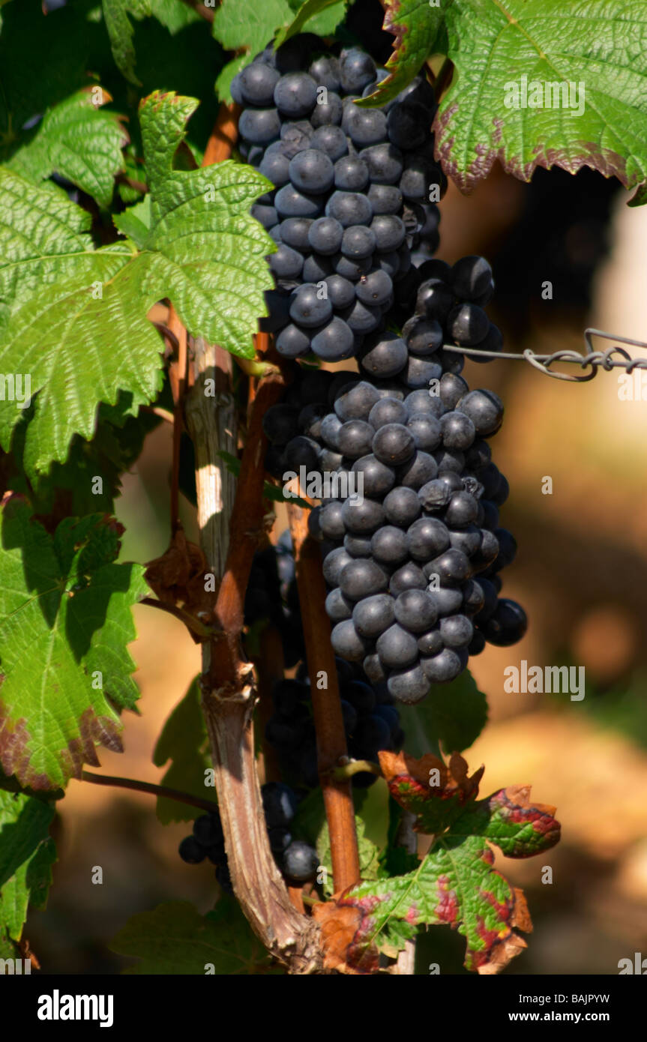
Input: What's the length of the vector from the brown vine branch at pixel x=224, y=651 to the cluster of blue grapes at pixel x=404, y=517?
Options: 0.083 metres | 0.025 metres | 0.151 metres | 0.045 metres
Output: 0.083 metres
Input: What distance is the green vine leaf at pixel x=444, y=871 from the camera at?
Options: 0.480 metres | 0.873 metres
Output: 0.480 metres
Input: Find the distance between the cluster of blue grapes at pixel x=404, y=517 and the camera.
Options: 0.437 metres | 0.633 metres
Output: 0.437 metres
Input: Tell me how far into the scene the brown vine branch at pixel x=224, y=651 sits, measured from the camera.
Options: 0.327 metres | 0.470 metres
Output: 0.470 metres
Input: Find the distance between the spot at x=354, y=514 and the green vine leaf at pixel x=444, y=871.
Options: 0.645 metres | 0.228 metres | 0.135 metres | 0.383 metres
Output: 0.135 metres
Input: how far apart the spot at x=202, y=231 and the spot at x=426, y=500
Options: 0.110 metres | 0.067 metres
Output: 0.110 metres
